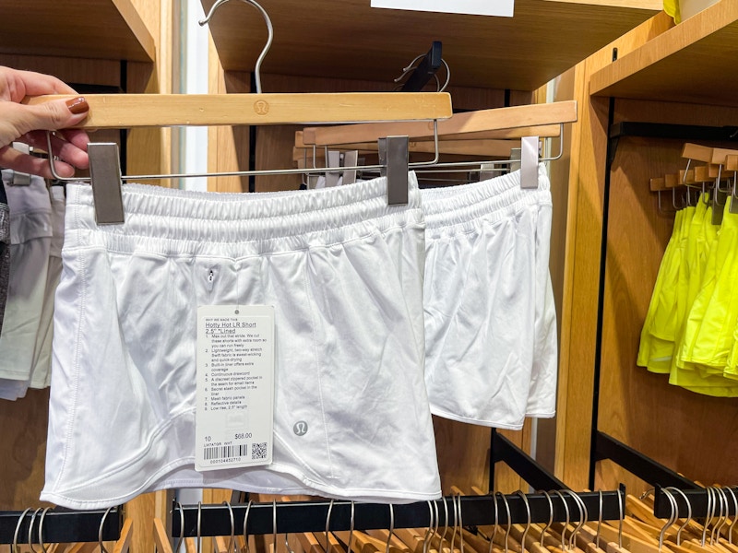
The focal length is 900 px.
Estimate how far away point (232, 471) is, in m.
0.785
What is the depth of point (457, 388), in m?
0.988
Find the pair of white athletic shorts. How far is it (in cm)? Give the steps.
Location: (317, 341)
Opposite edges: (54, 352), (422, 333)
Size in pixels = sqrt((422 - 54)^2 + (352 - 333)^2) = 368 px
Actual size: about 32.0 cm
Depth = focal length * actual size / size in pixels = 900 * 32.0 / 368 = 78.3 cm
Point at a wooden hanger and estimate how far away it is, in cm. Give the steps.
Location: (255, 107)
Opposite edges: (27, 103), (447, 107)
Size in pixels = sqrt((447 - 27)^2 + (107 - 103)^2) = 420 px
Actual size: about 35.8 cm
Depth = focal length * actual size / size in pixels = 900 * 35.8 / 420 = 76.7 cm
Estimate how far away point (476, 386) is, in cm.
98.1
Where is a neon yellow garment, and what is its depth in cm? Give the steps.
Location: (671, 302)
Opposite edges: (658, 370), (689, 206)
Size in pixels = sqrt((689 - 658)^2 + (370 - 206)^2) = 167 px
Actual size: about 23.9 cm
Depth = focal length * actual size / size in pixels = 900 * 23.9 / 167 = 128.8 cm
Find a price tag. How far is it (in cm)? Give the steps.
Location: (233, 386)
Opposite edges: (232, 467), (237, 305)
Size in pixels = sqrt((237 - 232)^2 + (467 - 305)^2) = 162 px
Actual size: about 13.9 cm
Depth = focal length * actual size / size in pixels = 900 * 13.9 / 162 = 77.2 cm
